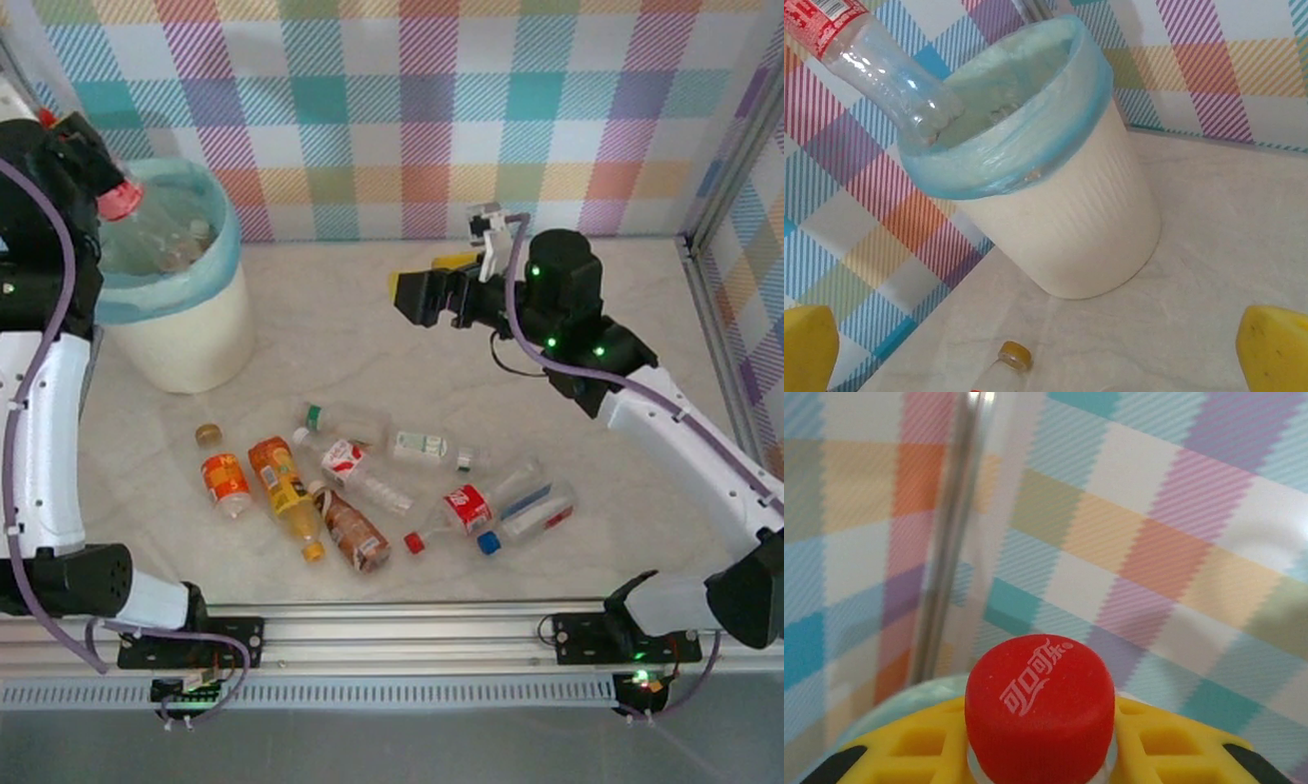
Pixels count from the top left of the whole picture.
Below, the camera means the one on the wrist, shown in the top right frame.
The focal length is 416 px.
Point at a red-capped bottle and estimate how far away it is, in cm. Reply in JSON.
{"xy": [856, 45], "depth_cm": 34.1}
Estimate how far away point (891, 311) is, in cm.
74.7
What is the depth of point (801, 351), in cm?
8.0
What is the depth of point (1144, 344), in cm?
47.8
